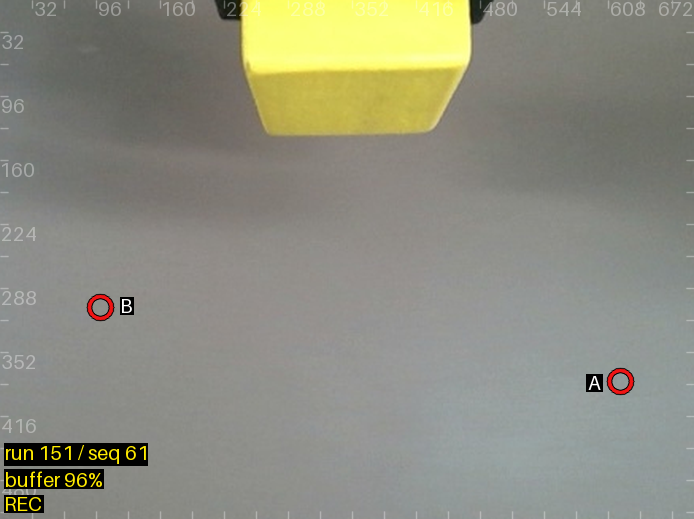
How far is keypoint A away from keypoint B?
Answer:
28.5 centimeters
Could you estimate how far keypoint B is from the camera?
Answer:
32.4 centimeters
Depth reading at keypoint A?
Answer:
35.2 centimeters
